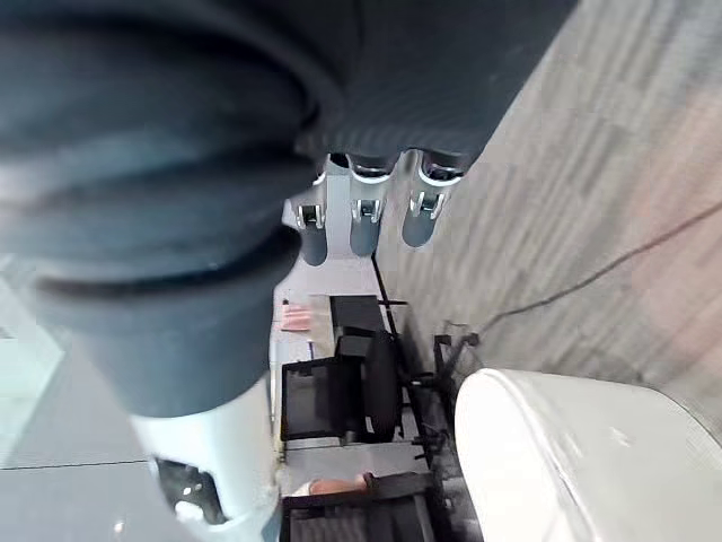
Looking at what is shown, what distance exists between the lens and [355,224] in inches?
6.39

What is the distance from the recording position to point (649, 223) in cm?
75.8

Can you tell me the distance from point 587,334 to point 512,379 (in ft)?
1.32

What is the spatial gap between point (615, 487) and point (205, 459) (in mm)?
740

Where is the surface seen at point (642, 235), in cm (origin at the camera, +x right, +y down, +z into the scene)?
(66.2, -11.5, 77.4)

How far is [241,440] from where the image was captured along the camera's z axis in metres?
0.07

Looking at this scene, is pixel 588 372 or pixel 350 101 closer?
pixel 350 101

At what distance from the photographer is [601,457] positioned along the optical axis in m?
0.59

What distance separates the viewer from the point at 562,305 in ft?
3.40

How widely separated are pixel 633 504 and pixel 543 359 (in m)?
0.64

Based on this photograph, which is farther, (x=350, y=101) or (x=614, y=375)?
(x=614, y=375)

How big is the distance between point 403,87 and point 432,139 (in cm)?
1.9

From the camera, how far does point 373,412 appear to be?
159.1cm

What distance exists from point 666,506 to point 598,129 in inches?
32.71

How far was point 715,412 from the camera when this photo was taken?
0.65m

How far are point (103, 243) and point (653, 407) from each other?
0.95 metres

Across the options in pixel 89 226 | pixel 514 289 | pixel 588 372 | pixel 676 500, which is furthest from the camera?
pixel 514 289

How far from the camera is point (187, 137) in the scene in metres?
0.04

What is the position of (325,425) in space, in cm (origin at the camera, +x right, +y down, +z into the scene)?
(-12.5, 65.3, 159.8)

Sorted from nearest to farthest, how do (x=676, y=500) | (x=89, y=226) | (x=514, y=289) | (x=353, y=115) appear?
1. (x=89, y=226)
2. (x=353, y=115)
3. (x=676, y=500)
4. (x=514, y=289)

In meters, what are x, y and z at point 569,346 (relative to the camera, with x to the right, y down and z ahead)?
(0.648, 0.180, 1.018)

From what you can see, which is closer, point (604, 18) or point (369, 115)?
point (369, 115)

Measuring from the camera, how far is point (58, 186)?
4.4cm
